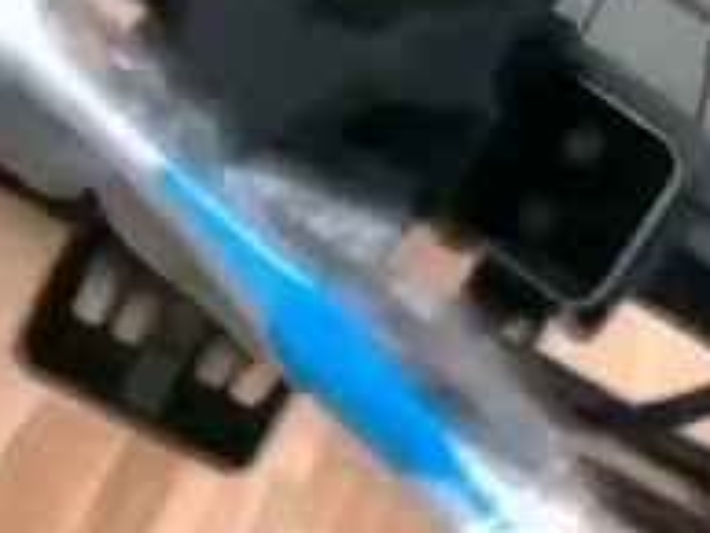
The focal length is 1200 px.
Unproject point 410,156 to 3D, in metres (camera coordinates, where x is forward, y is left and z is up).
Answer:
(0.218, -0.011, 0.019)

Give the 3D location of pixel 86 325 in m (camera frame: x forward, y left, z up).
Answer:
(0.260, 0.054, -0.013)

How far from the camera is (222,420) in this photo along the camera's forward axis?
0.265 meters

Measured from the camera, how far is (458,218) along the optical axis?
0.863ft

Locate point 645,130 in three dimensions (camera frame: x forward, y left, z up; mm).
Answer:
(247, -61, 29)

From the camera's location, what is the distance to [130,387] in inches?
10.25

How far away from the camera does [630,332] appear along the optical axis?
2.571ft

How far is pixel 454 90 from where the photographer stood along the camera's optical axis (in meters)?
0.216

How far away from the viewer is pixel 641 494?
2.268ft

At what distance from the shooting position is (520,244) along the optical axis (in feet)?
0.847

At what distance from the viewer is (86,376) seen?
0.852 feet

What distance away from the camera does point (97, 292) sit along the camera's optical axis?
26.0cm
